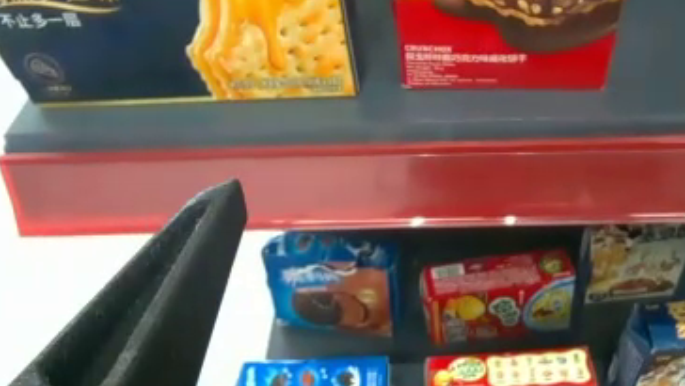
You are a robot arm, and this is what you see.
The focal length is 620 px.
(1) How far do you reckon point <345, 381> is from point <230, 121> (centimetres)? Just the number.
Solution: 29.8
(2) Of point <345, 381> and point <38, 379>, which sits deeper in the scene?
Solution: point <345, 381>
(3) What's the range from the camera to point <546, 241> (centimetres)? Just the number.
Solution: 58.1
